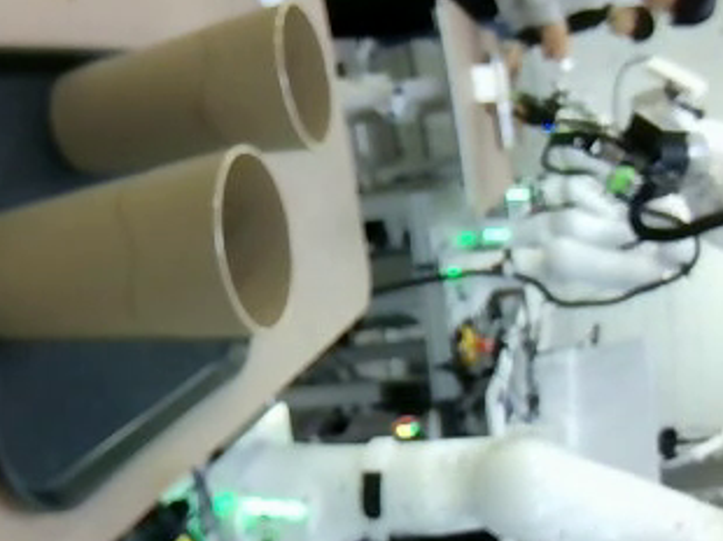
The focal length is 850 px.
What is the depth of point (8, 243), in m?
0.400
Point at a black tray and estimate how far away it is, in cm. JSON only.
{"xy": [66, 409], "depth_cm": 49.5}
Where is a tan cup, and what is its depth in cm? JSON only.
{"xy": [243, 78], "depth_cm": 43.6}
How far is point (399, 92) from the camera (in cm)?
226.0
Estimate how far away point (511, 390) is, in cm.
249.9
